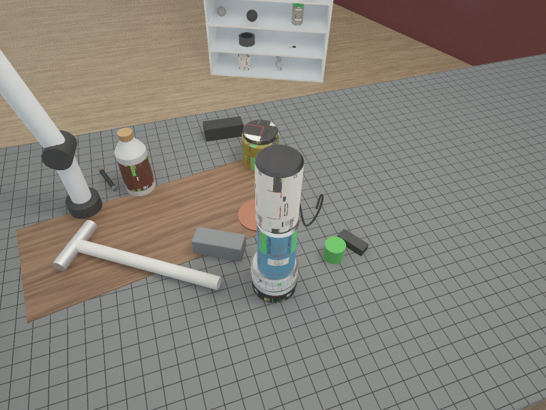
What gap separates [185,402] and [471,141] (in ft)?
3.07

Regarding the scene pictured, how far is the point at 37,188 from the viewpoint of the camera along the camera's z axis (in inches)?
36.64

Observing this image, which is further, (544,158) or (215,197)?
(544,158)

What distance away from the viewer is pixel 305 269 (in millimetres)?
798

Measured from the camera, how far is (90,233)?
823 mm

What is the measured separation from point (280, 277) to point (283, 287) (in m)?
0.03

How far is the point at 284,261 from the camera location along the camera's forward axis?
0.66 meters

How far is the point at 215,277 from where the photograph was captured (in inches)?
29.53

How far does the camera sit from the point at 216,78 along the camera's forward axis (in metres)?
2.63

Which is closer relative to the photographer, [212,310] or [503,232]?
[212,310]

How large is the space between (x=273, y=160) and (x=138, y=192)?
18.80 inches

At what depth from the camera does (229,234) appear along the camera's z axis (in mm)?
798

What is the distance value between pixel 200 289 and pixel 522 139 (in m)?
0.94

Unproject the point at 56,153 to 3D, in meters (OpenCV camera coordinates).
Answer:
(-0.393, -0.094, 0.742)

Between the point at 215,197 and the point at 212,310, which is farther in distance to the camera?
the point at 215,197

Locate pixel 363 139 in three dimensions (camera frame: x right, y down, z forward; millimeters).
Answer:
(240, -173, 1080)

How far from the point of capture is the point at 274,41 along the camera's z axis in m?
2.63
